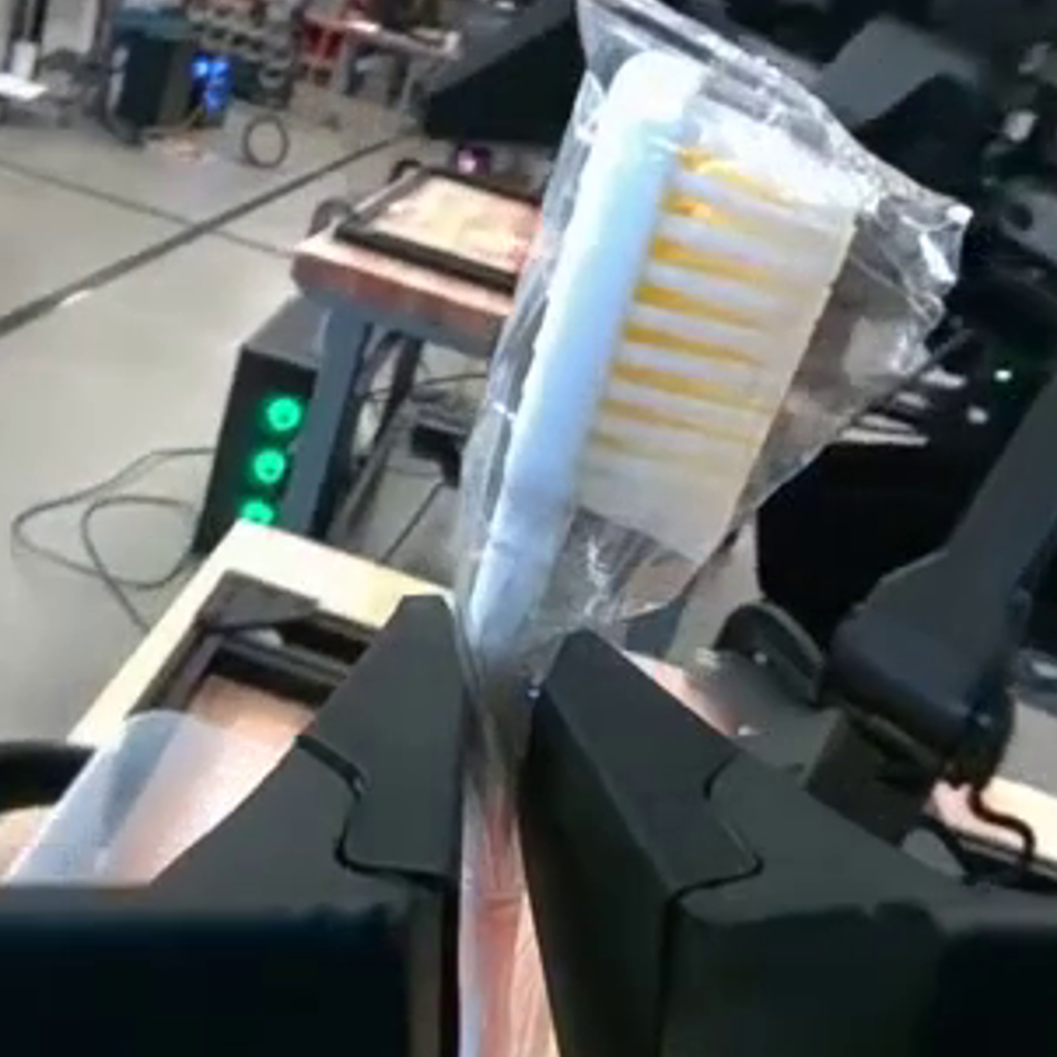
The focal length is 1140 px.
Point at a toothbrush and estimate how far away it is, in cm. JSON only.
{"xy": [705, 236], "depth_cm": 8.4}
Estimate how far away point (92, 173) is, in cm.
498.9
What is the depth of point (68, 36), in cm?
549.7
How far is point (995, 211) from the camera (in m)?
0.234
